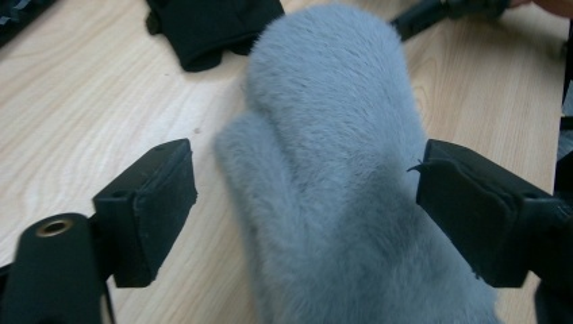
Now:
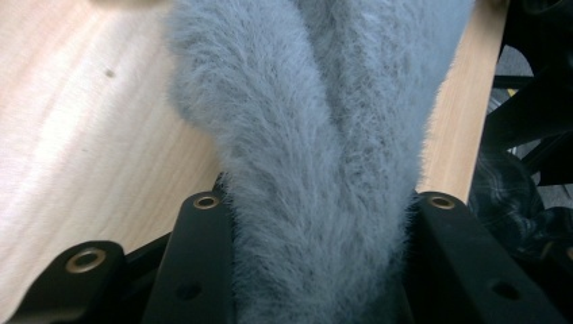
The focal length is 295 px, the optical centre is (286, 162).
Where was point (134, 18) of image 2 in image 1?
[216, 86]
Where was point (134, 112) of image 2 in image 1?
[214, 161]
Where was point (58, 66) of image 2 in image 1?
[160, 127]
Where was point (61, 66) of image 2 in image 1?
[162, 127]
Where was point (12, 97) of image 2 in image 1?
[127, 152]
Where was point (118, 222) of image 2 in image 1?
[198, 255]
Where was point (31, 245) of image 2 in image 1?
hidden
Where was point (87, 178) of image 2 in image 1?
hidden
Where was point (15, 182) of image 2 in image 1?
hidden
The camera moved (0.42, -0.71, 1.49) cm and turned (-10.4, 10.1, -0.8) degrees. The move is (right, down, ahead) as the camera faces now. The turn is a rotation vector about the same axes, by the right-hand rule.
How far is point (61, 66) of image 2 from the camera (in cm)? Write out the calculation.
Same point in image 1: (162, 127)
Lens distortion: small
Without the rotation = (162, 127) rotated by (10.4, -10.1, 0.8) degrees = (89, 62)
Shift in x = 89 − 61 = 28 px
Pixels from centre = 89 − 286 = -197 px
Depth = (focal length × move right − pixels from centre × move ahead) ÷ shift = (295 × 0.42 − (-197) × 1.49) ÷ 28 = (123.9 − (-293.53)) ÷ 28 = 417.43 ÷ 28 = 14.9 cm
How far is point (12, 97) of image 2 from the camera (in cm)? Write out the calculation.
Same point in image 1: (127, 152)
Lens distortion: small
Without the rotation = (127, 152) rotated by (10.4, -10.1, 0.8) degrees = (47, 90)
Shift in x = 47 − 12 = 35 px
Pixels from centre = 47 − 286 = -239 px
Depth = (focal length × move right − pixels from centre × move ahead) ÷ shift = (295 × 0.42 − (-239) × 1.49) ÷ 35 = (123.9 − (-356.11)) ÷ 35 = 480.01 ÷ 35 = 13.7 cm
